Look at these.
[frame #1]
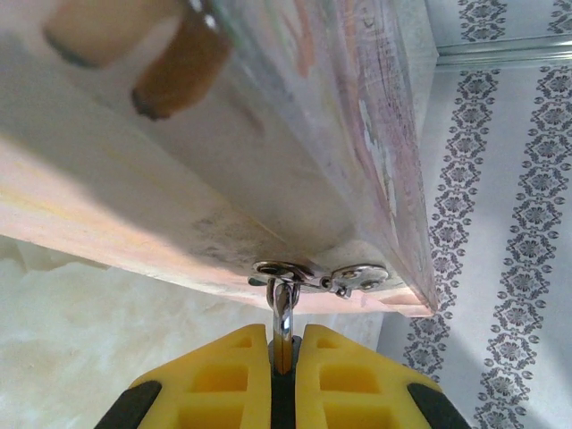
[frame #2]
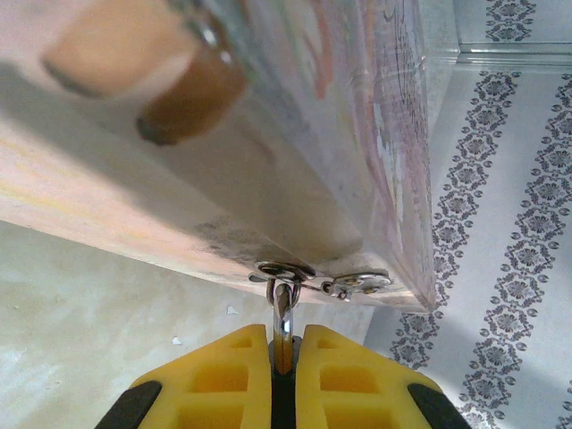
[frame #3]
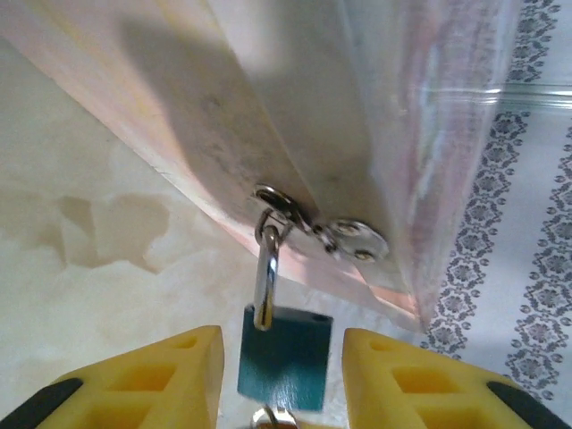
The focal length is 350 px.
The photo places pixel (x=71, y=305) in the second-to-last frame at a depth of 163 millimetres.
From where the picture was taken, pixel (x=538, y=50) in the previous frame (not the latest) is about 626 millimetres away.
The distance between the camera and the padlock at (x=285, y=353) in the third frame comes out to 93 millimetres.
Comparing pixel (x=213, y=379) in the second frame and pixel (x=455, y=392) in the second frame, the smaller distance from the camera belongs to pixel (x=213, y=379) in the second frame.
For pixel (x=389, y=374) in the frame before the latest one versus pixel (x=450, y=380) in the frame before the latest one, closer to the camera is pixel (x=389, y=374) in the frame before the latest one.
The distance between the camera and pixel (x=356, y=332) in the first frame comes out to 515 millimetres.
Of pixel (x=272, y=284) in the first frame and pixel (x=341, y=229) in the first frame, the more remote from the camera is pixel (x=272, y=284) in the first frame.
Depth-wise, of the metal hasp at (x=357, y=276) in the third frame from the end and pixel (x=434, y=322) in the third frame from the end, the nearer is the metal hasp at (x=357, y=276) in the third frame from the end.
